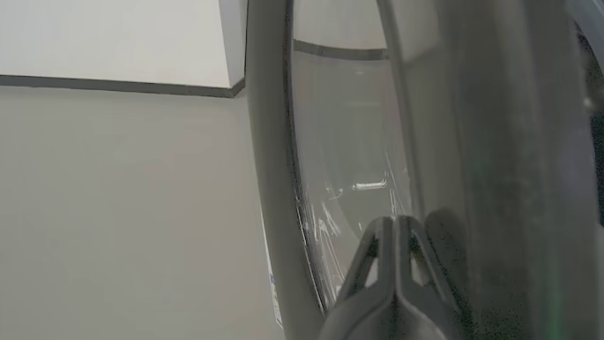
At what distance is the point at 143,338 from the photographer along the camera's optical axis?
737mm

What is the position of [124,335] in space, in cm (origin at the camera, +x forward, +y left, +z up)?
(75.2, 27.7, -26.0)

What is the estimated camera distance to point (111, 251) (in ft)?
3.036

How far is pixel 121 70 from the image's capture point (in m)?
1.625

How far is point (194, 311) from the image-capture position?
779 millimetres

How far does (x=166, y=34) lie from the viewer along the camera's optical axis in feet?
5.096

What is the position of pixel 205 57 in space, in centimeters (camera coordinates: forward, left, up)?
(160.9, 33.8, 40.1)

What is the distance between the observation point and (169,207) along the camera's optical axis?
41.05 inches

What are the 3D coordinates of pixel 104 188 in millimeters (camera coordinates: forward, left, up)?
(1114, 457, -41)

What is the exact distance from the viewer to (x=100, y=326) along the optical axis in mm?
767

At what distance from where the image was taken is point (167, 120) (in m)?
1.436

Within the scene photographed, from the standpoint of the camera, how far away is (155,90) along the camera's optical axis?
1.616 metres
